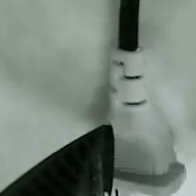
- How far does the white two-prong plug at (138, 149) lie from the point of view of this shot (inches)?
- Around 4.9 in.
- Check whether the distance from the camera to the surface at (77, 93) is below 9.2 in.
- Yes
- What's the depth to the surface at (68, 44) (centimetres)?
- I'd estimate 11.5 cm.
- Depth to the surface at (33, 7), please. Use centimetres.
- 11.2 cm, roughly.
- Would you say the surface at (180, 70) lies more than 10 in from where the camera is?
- No
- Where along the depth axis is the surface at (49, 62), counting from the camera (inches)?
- Its depth is about 4.7 in.
